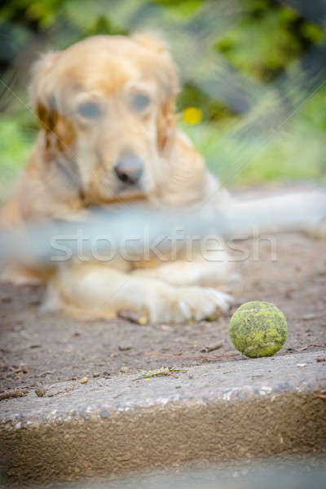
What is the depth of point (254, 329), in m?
2.90
